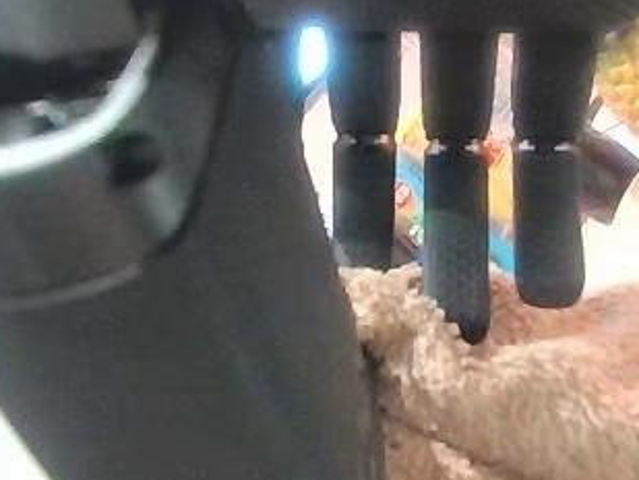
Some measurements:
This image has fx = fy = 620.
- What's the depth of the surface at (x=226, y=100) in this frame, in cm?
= 5.4
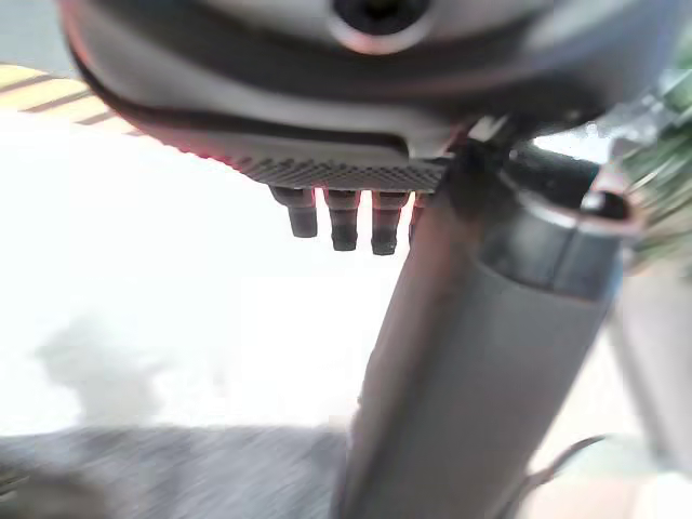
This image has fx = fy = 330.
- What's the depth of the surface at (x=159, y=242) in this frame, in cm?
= 49.3
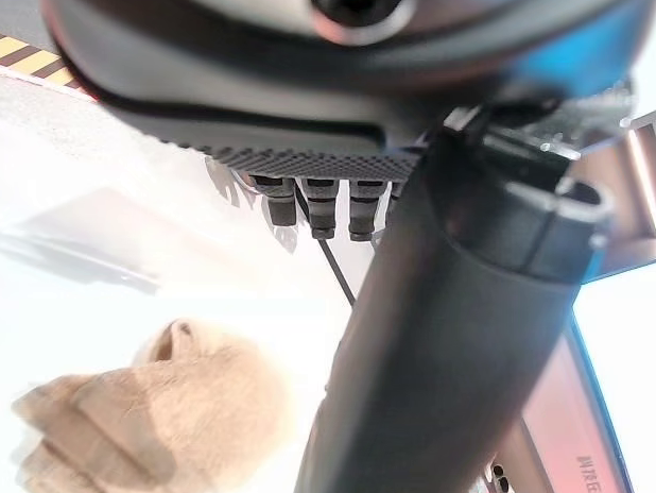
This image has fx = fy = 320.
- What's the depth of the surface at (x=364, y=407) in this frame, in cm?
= 6.4
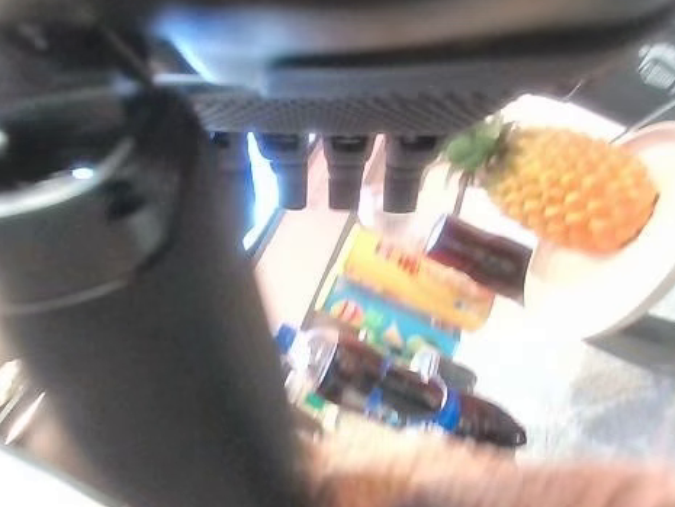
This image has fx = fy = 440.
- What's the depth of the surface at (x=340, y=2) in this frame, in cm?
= 4.5
